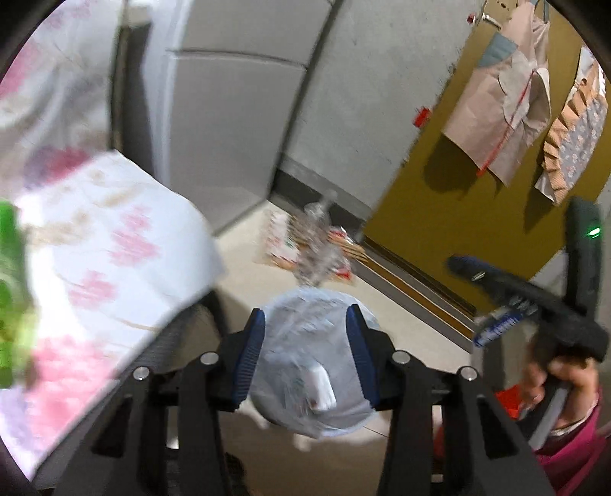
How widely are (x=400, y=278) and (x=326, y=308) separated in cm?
58.7

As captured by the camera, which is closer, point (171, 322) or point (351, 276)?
point (171, 322)

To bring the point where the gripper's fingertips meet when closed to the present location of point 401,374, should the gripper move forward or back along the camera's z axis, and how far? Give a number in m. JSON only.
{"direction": "back", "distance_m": 0.062}

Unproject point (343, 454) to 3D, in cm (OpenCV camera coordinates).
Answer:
(9.8, 50.7, 44.2)

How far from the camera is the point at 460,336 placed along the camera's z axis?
82.2cm

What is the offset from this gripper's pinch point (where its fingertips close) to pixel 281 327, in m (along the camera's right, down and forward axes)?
(-0.047, 0.108, 0.334)

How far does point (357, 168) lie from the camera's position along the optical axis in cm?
84.1

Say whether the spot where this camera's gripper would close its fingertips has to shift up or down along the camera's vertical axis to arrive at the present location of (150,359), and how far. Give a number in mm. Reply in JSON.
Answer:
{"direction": "down", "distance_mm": 34}

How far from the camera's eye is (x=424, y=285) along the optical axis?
93.1 cm

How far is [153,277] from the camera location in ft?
0.48

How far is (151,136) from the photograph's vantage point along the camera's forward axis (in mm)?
404

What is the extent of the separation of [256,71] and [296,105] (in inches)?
14.78

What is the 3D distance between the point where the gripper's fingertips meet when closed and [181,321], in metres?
0.09

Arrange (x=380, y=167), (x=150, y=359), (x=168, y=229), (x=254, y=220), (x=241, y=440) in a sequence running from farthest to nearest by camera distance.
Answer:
(x=254, y=220)
(x=380, y=167)
(x=241, y=440)
(x=168, y=229)
(x=150, y=359)

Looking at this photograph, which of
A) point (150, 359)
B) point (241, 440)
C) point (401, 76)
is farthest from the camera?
point (401, 76)

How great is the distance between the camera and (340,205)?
96.2 centimetres

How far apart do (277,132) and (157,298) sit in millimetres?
765

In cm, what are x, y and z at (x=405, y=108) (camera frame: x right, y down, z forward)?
(34.1, -50.6, 62.9)

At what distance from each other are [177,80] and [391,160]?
724 millimetres

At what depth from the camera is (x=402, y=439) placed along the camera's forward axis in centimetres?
4.2

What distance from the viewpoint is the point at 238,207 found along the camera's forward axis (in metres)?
0.83

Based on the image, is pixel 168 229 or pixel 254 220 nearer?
pixel 168 229

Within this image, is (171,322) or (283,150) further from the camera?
(283,150)

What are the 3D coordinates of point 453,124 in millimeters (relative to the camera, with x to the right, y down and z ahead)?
(395, -353, 459)

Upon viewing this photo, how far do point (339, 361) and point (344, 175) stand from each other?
0.69 meters

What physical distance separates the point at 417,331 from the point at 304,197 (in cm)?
73.1

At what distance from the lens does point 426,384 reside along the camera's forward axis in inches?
2.38
